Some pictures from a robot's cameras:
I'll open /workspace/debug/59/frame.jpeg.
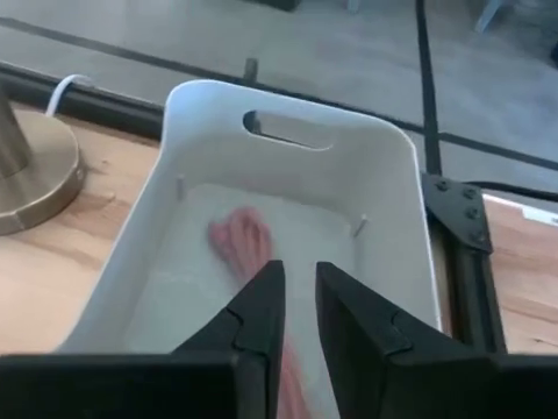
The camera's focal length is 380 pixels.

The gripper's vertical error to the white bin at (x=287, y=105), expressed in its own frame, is 3.6 cm up.
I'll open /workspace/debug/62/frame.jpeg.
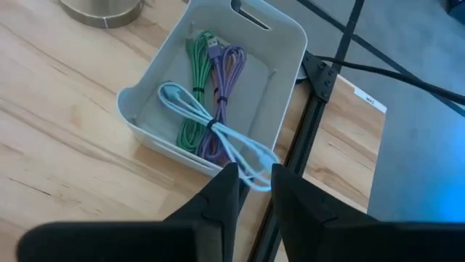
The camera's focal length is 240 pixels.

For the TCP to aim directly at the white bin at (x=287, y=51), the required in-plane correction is 5.7 cm right and 4.7 cm up.
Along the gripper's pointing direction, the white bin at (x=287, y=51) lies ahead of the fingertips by 21.2 cm.
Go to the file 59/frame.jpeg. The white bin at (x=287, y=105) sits 21.9 cm from the camera.
